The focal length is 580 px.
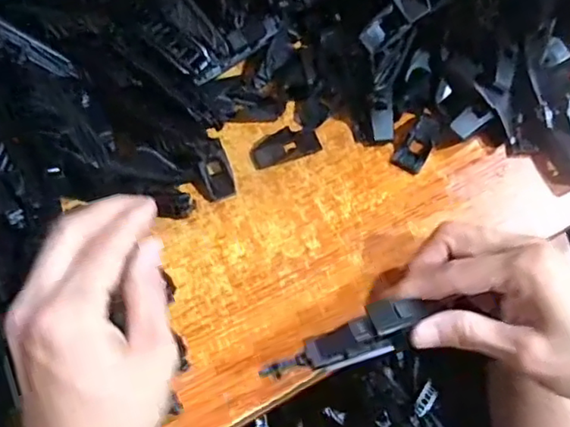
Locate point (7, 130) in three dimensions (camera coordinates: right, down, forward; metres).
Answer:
(-0.150, -0.045, 0.319)

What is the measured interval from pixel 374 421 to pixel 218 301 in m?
0.535

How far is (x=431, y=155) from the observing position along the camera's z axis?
0.367m

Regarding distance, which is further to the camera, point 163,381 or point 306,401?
point 306,401

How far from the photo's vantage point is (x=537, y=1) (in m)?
0.352

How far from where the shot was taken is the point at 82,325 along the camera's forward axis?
0.726 feet

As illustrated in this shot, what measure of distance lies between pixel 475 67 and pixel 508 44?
24 millimetres

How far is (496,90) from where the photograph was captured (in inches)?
14.17

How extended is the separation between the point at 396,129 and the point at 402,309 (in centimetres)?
13.1

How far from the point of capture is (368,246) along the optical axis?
1.135 feet

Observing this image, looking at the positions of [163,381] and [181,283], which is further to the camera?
[181,283]

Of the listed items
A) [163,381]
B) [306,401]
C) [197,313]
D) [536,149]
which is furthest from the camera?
[306,401]

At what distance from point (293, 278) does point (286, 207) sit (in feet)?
0.147

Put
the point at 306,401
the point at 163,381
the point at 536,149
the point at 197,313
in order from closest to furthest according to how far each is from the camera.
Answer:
1. the point at 163,381
2. the point at 197,313
3. the point at 536,149
4. the point at 306,401

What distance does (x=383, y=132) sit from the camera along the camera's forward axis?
36.4 centimetres

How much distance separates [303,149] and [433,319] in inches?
5.37

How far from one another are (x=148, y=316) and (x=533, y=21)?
0.941 feet

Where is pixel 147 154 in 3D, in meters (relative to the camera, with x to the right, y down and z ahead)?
(-0.081, -0.035, 0.344)

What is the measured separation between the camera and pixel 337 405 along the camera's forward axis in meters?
0.793

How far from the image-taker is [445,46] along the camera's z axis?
362mm

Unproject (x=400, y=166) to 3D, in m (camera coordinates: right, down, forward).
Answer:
(0.073, -0.030, 0.364)

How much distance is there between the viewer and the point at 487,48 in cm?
35.6
